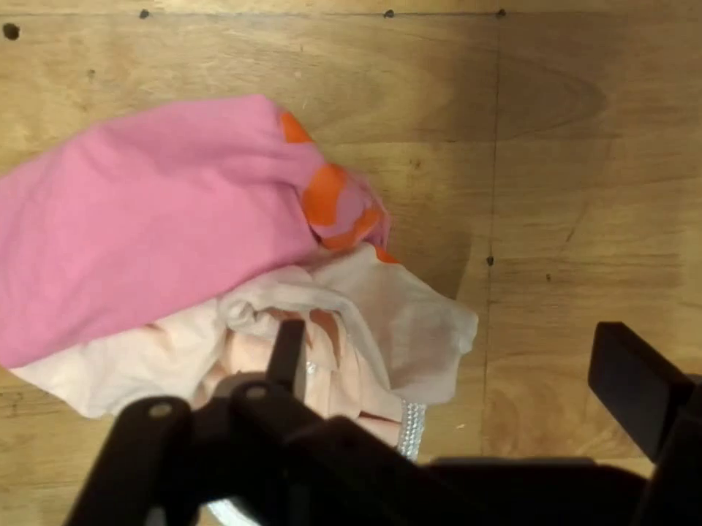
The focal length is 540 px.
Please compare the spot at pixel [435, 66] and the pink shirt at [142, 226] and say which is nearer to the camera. pink shirt at [142, 226]
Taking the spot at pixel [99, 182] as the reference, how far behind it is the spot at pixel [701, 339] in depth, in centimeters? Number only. 13.5
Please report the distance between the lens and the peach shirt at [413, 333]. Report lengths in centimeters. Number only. 27.1
